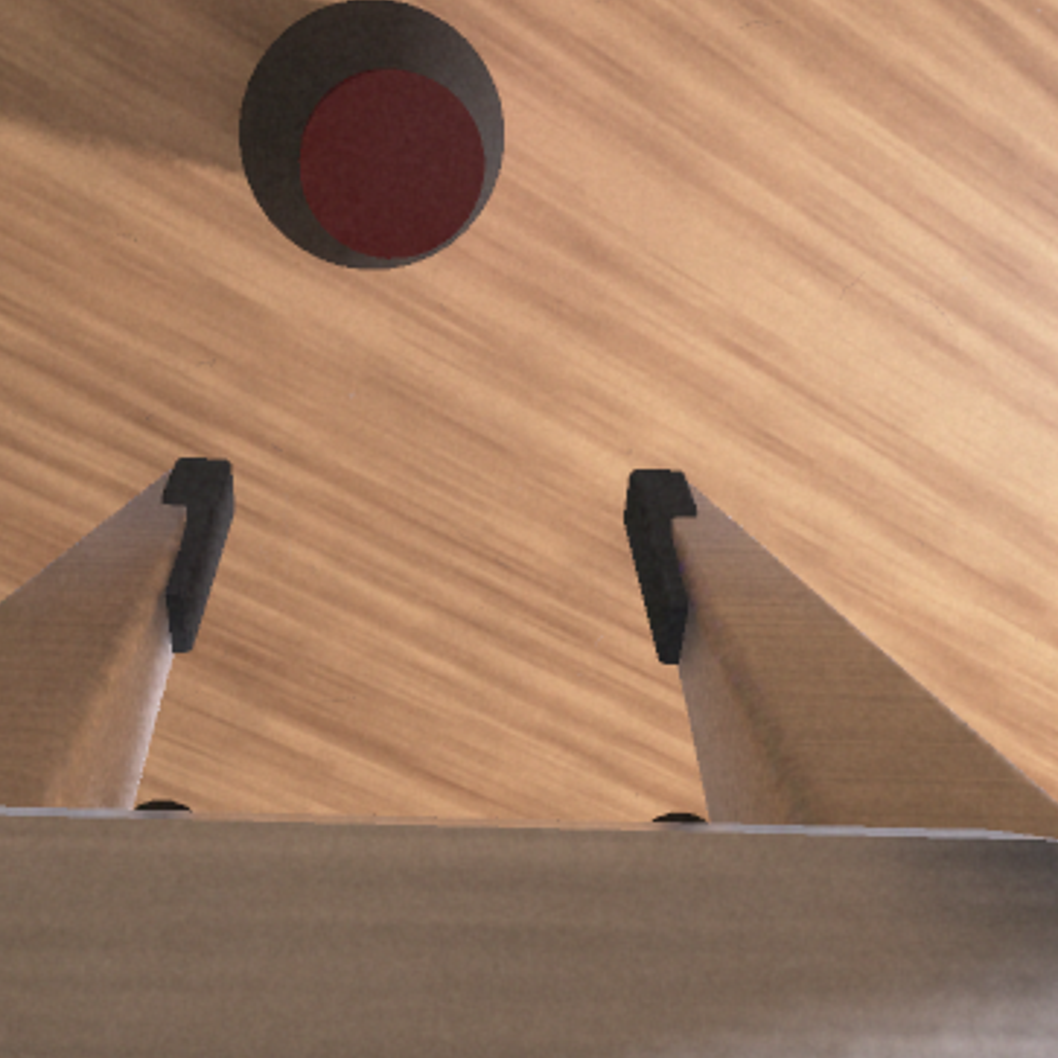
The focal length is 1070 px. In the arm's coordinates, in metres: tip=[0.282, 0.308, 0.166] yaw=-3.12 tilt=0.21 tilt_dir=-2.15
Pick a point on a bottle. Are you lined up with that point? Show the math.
Bottle: pixel (371, 135)
Going straight down, the gripper lands at: (357, 230)
Gap right in the picture ≈ -0.005 m
Gap up in the picture ≈ 0.043 m
Picture right, in the arm's axes = (cos(yaw), sin(yaw)) = (cos(-3.12), sin(-3.12)) = (-1.000, -0.022)
Picture up, in the arm's axes = (-sin(yaw), cos(yaw)) = (0.022, -1.000)
Move = gap right × picture right + gap up × picture up = -0.005 × (-1.000, -0.022) + 0.043 × (0.022, -1.000) = (0.006, -0.043) m
Goal = tip + move = (0.282, 0.308) + (0.006, -0.043) = (0.288, 0.265) m
Distance to move = √(0.006² + (-0.043)²) = 0.043 m
Lined up (within 0.02 m)? 0.043 ≥ 0.02, so no
